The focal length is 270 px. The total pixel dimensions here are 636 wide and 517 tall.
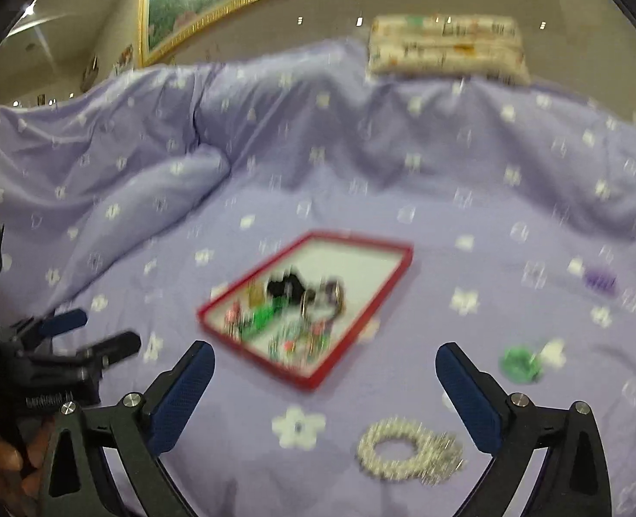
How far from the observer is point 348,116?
0.588 metres

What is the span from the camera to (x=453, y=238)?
438 millimetres

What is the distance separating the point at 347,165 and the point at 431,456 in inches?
24.05

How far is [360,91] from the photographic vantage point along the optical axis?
0.563 metres

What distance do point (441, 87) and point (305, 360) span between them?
2.212 ft

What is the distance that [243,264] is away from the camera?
481 millimetres

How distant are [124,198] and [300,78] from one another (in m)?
0.579

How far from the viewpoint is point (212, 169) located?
2.546 ft

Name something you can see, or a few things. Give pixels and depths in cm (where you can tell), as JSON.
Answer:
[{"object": "green tie", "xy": [519, 363]}, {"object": "red-rimmed tray", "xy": [363, 325], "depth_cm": 30.3}, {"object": "pearl bracelet", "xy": [408, 449]}]

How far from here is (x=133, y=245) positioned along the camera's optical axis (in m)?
0.586

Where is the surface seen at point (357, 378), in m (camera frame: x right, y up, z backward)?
(0.040, -0.119, -0.245)

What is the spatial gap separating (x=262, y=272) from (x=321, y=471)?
13.21 inches

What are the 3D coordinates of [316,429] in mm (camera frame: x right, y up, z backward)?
(-2, -140, -187)

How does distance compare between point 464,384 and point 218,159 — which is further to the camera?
point 218,159

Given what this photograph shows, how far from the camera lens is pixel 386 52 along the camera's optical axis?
1.789ft

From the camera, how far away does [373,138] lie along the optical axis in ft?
1.914

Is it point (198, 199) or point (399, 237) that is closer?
point (399, 237)
